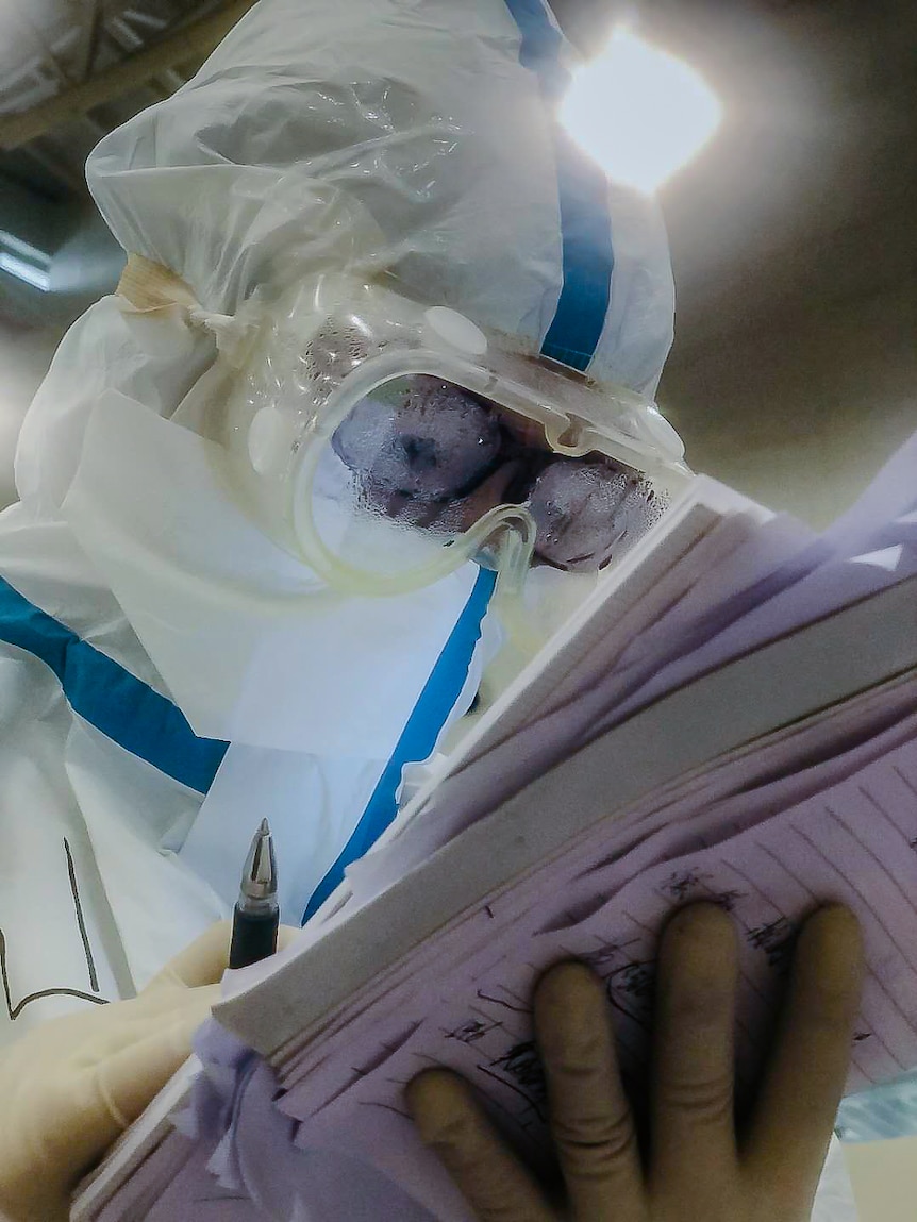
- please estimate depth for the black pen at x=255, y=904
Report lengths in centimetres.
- 21.8 cm
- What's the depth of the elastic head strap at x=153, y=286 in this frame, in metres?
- 0.342 m
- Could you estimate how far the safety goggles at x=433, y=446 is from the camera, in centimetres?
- 35.4 cm
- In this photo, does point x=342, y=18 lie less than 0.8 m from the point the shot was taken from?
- yes
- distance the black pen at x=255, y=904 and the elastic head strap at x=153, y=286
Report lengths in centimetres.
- 22.9 cm
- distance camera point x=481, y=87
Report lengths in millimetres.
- 336 mm
